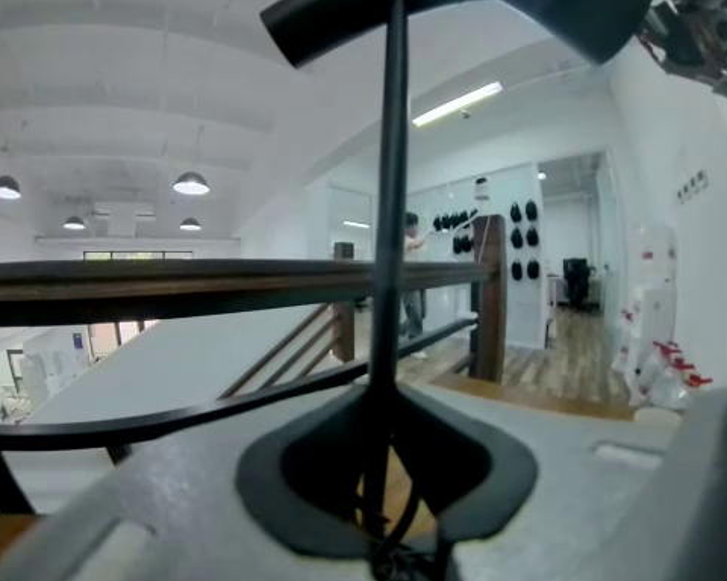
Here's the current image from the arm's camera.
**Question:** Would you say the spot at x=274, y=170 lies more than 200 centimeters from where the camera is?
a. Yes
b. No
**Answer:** a. Yes

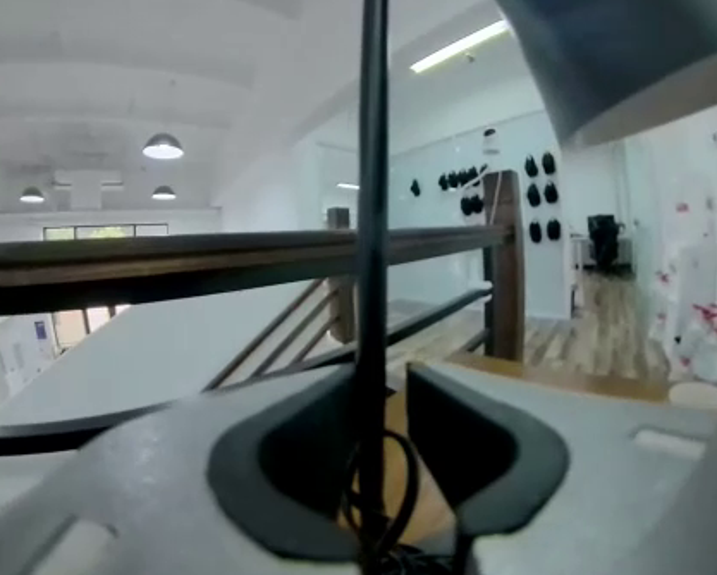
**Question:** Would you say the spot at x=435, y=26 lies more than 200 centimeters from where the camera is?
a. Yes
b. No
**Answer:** b. No

